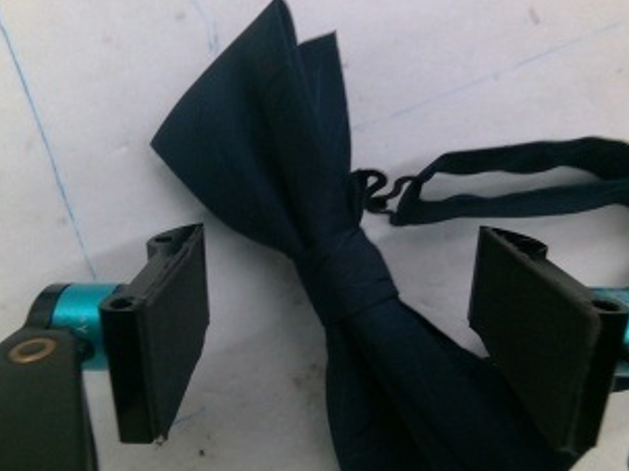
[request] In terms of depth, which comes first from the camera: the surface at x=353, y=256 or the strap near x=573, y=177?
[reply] the surface at x=353, y=256
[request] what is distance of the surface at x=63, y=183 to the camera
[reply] 11.8 cm
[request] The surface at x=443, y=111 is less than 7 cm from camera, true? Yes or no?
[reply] no
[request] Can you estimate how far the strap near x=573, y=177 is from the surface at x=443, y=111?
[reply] 4.1 cm
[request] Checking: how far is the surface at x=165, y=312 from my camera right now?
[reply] 7.2 cm
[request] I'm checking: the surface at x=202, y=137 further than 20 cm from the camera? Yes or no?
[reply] no
